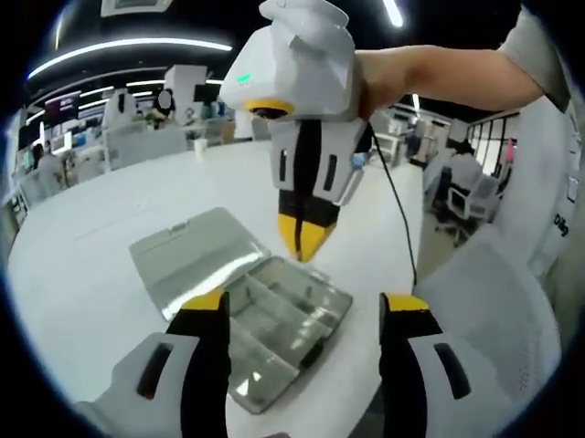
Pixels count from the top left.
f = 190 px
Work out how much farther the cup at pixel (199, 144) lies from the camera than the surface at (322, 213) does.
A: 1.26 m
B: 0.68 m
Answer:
B
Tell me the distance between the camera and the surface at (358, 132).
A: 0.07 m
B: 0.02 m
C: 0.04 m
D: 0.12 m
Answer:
D
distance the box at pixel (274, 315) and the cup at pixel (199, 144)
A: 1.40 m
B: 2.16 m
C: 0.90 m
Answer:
C
